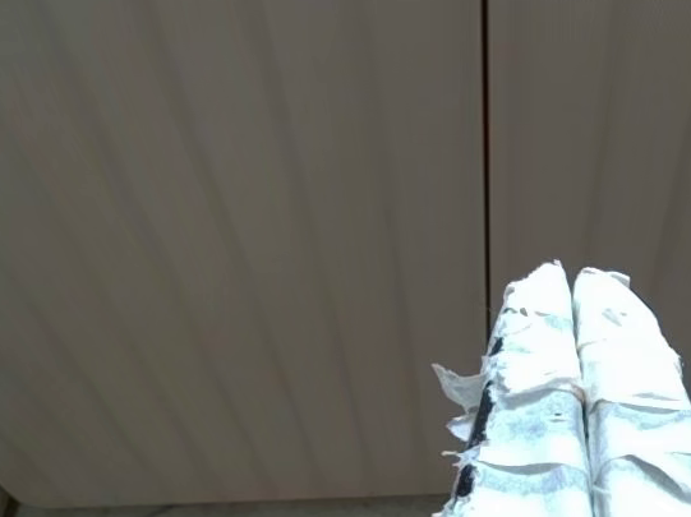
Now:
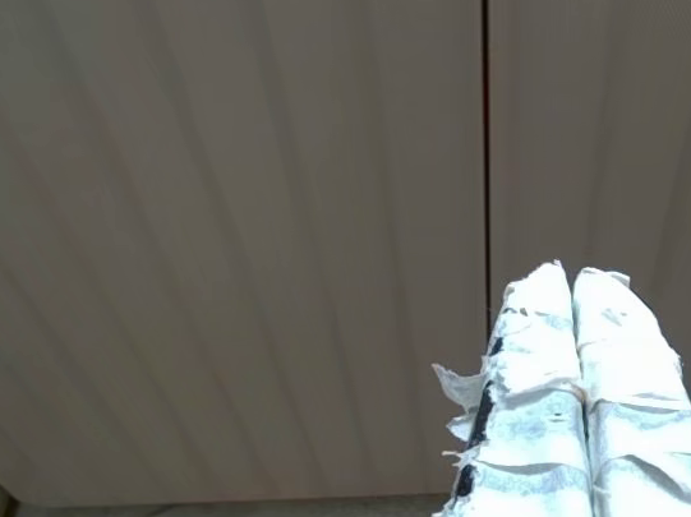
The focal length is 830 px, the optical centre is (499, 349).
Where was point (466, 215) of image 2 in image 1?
[465, 216]
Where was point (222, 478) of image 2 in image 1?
[222, 478]
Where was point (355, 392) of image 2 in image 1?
[355, 393]
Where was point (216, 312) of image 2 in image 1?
[215, 313]
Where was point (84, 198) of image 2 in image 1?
[84, 199]
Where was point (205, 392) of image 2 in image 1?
[204, 393]
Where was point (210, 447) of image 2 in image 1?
[209, 448]
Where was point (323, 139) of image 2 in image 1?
[322, 141]
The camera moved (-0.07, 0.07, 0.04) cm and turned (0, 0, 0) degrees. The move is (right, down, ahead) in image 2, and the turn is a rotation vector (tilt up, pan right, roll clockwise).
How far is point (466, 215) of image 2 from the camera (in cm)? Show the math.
Same point in image 1: (465, 216)
Lens distortion: small
Without the rotation = (465, 216) rotated by (0, 0, 0) degrees = (465, 216)
Disparity in x = 465 − 466 = -1 px, too small to triangulate
Depth ≈ 45.4 cm
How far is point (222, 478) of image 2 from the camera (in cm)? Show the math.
Same point in image 1: (222, 478)
Lens distortion: small
Without the rotation = (222, 478) rotated by (0, 0, 0) degrees = (222, 478)
Disparity in x = 222 − 222 = 0 px, too small to triangulate
Depth ≈ 69.1 cm
